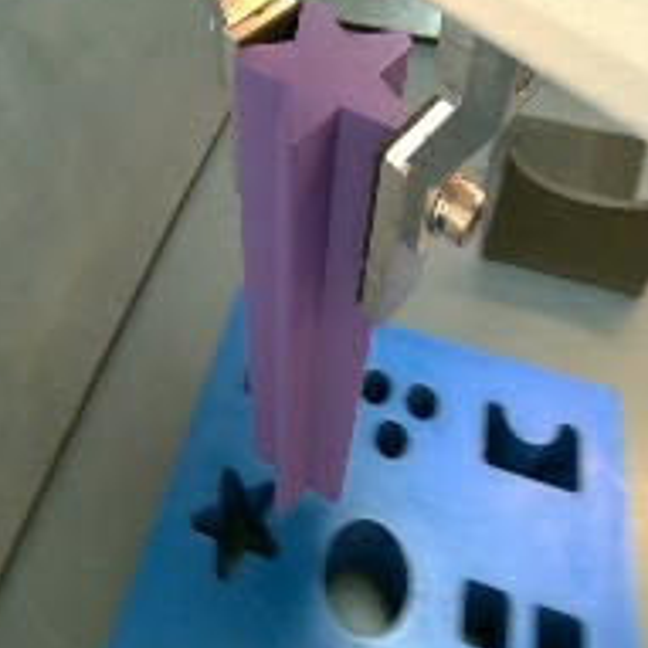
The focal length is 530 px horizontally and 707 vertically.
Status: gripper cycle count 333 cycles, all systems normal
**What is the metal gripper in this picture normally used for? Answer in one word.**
Grasping

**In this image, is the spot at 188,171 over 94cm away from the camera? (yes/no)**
no

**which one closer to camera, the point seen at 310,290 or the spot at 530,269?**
point seen at 310,290

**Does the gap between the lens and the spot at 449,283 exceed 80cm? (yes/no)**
no

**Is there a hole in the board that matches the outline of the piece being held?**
Yes, there is.

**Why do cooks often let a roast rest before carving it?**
So it keeps more juice

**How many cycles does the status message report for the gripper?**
The gripper cycle count is 333 cycles.

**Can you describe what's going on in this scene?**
A metal gripper is holding a long purple piece with a star-shaped end above a blue board. The board has cutouts of various shapes, and a dark block with a curved notch sits on the grey surface behind it.

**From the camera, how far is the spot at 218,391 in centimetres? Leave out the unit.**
30.6

